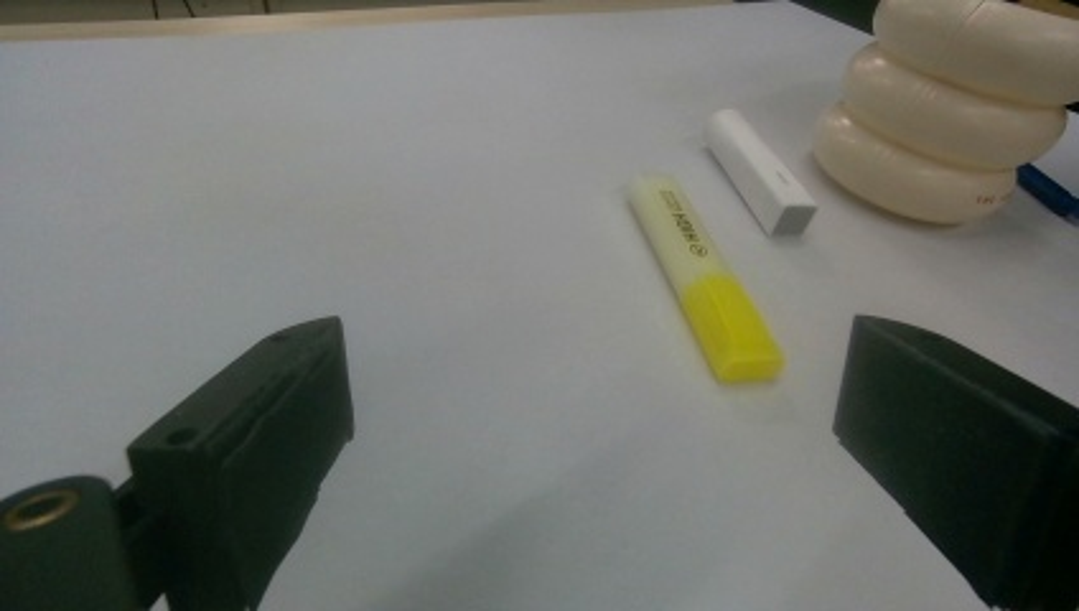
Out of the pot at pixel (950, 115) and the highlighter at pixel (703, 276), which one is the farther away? The pot
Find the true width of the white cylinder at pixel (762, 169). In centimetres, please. ~2.4 centimetres
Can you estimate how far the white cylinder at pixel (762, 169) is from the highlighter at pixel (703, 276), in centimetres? ~9.2 centimetres
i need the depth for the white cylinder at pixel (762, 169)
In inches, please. ~10.6 inches
